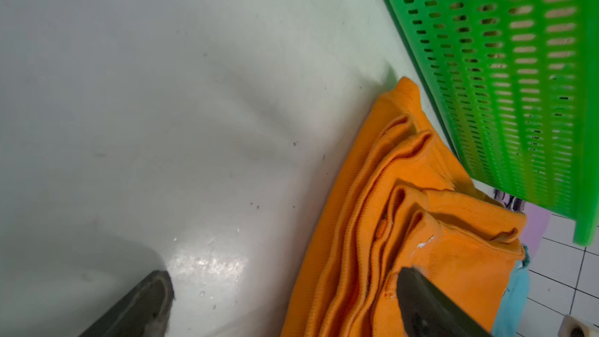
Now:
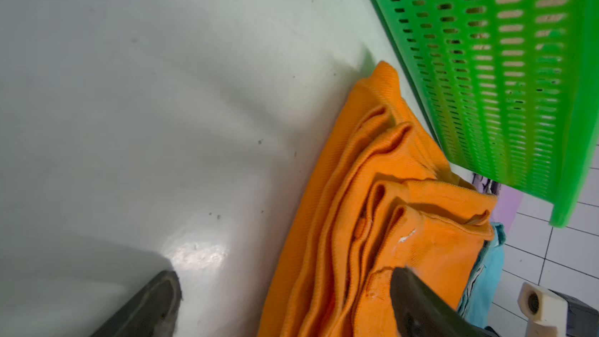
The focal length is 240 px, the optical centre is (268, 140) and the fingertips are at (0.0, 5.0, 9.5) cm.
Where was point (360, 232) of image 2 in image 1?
[381, 233]
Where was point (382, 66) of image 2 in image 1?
[404, 81]
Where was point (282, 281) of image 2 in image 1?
[309, 271]
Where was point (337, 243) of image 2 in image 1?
[362, 237]
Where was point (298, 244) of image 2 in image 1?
[325, 238]
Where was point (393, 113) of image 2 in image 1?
[414, 123]
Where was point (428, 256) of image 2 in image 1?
[447, 268]
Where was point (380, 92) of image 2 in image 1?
[402, 104]
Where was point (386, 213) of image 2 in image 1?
[406, 216]
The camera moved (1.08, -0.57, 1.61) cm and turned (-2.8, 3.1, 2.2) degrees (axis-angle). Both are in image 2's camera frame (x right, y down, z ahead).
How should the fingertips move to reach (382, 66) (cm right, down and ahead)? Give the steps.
Same point in image 1: (404, 81)
Lens distortion: small
With the camera's turn undone = (404, 81) rotated by (2.8, -3.1, -2.2) degrees = (387, 65)
Disparity in x = 387 − 382 = 5 px, too small to triangulate
Estimated depth ≈ 14.1 cm
Right of the camera ≈ 6.7 cm
Down from the camera ≈ -4.1 cm
Offset = (right, down, depth) − fingertips = (6.7, -4.1, 14.1) − (0.0, 5.0, 9.5) = (6.7, -9.1, 4.6) cm
Between the fingers? no
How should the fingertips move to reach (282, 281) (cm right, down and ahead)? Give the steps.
Same point in image 1: (309, 271)
Lens distortion: small
With the camera's turn undone = (309, 271) rotated by (2.8, -3.1, -2.2) degrees = (300, 254)
Disparity in y = 254 − 281 = -27 px
Pixels from centre = 254 − 140 = 114 px
Depth = (focal length × move down − pixels from centre × move ahead) / disparity = (240 × (-0.57) − 114 × 1.61) / (-27) = (-136.8 − 183.54) / (-27) = -320.34 / (-27) = 11.9 cm
Right of the camera ≈ 0.7 cm
Down from the camera ≈ 6.6 cm
Offset = (right, down, depth) − fingertips = (0.7, 6.6, 11.9) − (0.0, 5.0, 9.5) = (0.7, 1.6, 2.4) cm
Between the fingers? no
